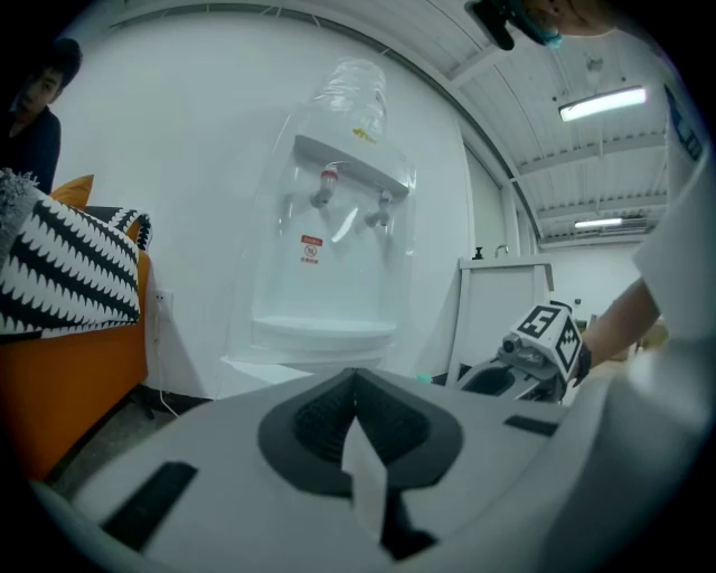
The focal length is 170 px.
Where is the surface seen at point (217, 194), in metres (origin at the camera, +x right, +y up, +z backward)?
(-0.437, 0.292, -0.403)

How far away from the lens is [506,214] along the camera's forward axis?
78.55 inches

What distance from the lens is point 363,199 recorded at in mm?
309

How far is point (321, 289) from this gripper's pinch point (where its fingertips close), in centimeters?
17.9

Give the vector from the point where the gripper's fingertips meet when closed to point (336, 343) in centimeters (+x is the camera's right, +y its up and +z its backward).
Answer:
(-3.6, -2.6, -11.9)

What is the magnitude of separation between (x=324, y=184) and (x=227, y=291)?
1.404 ft

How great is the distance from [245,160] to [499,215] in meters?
2.873

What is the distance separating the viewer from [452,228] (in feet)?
3.002

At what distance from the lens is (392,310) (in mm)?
320

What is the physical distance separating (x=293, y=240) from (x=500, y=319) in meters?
1.016

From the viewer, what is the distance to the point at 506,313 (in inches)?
27.76

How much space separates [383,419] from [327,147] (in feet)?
1.152

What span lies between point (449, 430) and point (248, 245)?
9.72 inches

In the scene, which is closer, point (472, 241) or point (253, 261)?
point (253, 261)

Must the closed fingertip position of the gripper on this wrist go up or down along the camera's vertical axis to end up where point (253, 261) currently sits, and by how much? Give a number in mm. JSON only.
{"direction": "up", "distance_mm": 86}

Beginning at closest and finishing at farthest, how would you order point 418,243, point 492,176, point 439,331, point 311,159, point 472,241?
point 311,159 → point 418,243 → point 439,331 → point 472,241 → point 492,176

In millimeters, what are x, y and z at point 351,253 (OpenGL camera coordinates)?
(-8, 59, -298)

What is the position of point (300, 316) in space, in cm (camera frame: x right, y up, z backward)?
(-8.6, -4.6, -25.2)

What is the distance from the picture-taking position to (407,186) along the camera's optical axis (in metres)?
0.324

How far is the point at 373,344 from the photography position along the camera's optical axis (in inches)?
10.60

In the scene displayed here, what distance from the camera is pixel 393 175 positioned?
0.993 ft

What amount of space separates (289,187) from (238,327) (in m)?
0.219

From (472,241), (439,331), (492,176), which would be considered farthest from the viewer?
(492,176)

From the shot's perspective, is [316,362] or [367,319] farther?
[367,319]

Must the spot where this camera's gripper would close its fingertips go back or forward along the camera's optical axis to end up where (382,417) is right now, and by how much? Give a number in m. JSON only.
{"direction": "back", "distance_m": 0.038}

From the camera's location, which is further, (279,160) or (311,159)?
(311,159)

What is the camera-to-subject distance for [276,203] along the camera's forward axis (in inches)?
8.53
